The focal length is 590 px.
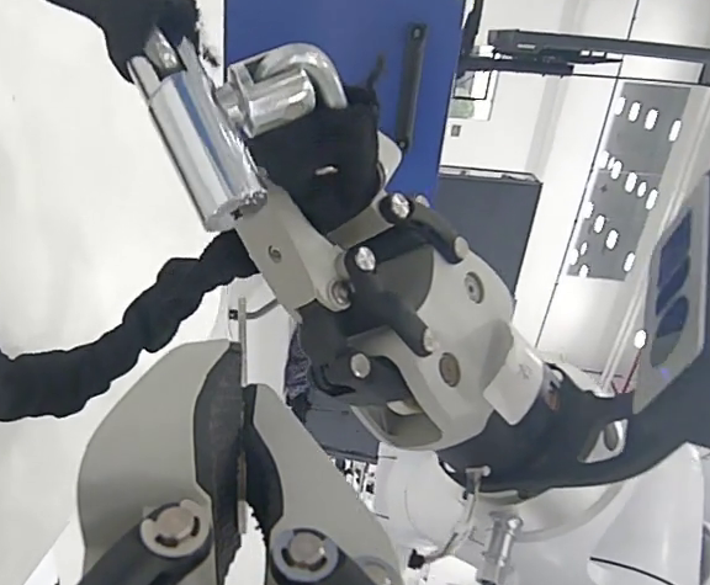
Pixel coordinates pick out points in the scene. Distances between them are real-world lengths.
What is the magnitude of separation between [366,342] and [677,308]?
0.086m

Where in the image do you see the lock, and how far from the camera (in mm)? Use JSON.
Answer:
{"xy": [204, 139], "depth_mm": 142}

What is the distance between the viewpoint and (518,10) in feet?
23.194

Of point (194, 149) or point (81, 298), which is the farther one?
point (81, 298)

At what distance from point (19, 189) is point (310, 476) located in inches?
9.29

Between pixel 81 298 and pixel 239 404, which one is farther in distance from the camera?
pixel 81 298

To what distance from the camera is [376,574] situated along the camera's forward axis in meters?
0.088

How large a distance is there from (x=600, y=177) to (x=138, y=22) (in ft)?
23.491

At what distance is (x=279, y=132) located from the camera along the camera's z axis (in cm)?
16.8

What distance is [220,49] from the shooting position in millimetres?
551

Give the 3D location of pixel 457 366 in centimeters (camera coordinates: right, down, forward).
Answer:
(3.6, 2.6, 21.4)

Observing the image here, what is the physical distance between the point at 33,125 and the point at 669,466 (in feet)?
1.113

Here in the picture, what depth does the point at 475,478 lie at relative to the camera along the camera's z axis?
23.4cm

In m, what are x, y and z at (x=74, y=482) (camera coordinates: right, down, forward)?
(-0.174, 0.117, 0.335)

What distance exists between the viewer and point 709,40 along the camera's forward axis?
279.55 inches

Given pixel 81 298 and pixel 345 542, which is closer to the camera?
pixel 345 542

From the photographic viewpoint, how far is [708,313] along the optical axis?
0.140 meters

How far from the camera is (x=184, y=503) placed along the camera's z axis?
87 mm
